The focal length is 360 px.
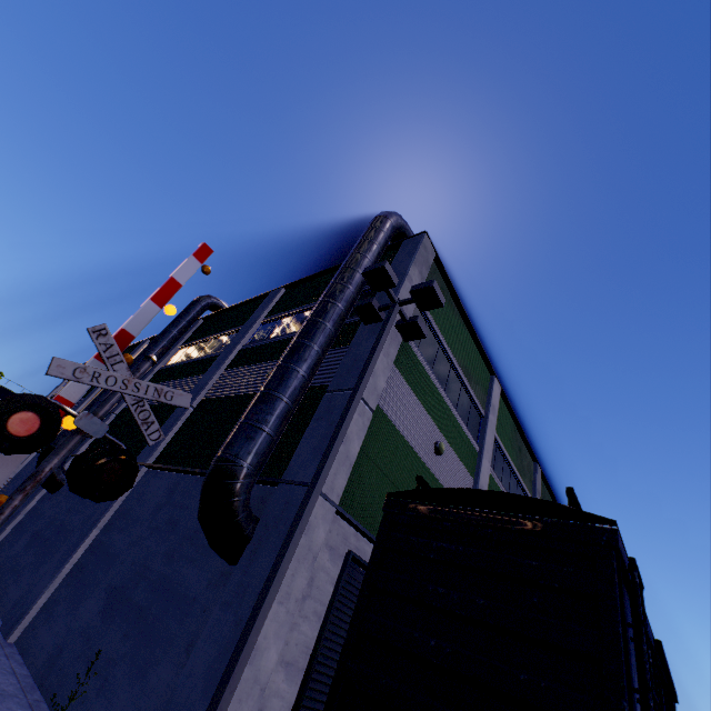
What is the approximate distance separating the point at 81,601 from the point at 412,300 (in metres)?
11.1

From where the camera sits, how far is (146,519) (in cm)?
988

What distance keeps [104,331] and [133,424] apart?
1287 cm

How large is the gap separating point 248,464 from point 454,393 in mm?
9239

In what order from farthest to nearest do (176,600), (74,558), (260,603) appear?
1. (74,558)
2. (176,600)
3. (260,603)

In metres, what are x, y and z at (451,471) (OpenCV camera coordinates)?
(3.40, 4.11, 12.59)

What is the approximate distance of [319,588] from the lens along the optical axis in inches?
283

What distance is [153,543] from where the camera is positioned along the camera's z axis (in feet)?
29.2

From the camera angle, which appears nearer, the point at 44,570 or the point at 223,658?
the point at 223,658

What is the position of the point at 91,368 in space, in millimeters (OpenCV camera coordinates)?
(-3754, 182, 5059)

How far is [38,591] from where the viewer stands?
982 centimetres

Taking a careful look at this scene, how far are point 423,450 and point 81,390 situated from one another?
29.6 ft

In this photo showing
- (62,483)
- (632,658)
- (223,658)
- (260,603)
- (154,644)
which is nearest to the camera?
(632,658)

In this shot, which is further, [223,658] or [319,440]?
[319,440]

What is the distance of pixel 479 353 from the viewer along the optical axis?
54.1 feet

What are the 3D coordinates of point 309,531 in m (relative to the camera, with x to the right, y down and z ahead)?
(-0.90, 3.42, 6.91)

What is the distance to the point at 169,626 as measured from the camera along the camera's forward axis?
6781 millimetres

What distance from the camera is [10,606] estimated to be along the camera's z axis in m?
10.5

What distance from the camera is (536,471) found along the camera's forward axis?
20969mm

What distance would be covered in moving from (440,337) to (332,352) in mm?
4675

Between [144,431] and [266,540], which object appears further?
[266,540]

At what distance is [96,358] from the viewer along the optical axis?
5234 millimetres

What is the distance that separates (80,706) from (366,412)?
7.70 meters
